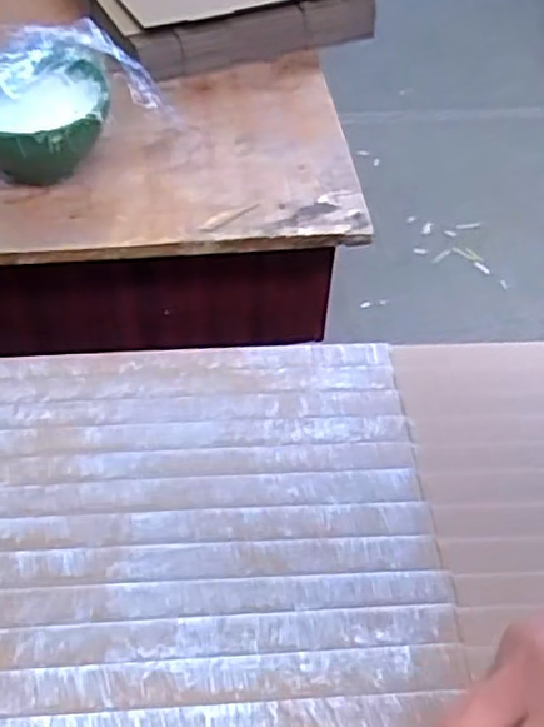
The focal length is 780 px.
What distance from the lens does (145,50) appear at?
81.7cm

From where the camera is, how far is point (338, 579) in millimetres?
469

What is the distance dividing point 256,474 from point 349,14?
593mm

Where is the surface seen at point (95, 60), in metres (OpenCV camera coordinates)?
(-0.159, -0.271, 0.737)

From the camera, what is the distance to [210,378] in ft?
1.956

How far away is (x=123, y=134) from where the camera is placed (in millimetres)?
776

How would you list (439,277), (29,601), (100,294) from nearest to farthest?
(29,601) → (100,294) → (439,277)

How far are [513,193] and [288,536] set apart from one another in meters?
1.744

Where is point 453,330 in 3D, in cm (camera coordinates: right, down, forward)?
(39.6, -6.9, 171.3)

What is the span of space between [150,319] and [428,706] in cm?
49.9

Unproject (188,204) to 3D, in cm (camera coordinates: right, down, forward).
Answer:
(-7.4, -14.0, 71.4)

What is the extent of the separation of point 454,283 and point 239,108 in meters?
1.062

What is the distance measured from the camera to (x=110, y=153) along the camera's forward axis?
75.6 cm

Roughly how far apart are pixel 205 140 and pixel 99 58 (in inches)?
4.66

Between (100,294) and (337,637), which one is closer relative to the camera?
(337,637)

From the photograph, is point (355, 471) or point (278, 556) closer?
point (278, 556)

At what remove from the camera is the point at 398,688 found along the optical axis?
422 millimetres

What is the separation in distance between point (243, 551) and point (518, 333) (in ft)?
4.458

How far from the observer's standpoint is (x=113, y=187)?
72.1 cm

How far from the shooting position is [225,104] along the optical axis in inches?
32.72

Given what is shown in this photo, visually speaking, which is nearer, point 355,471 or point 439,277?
point 355,471

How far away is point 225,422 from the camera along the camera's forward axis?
1.845 feet

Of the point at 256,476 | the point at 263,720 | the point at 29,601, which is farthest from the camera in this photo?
the point at 256,476
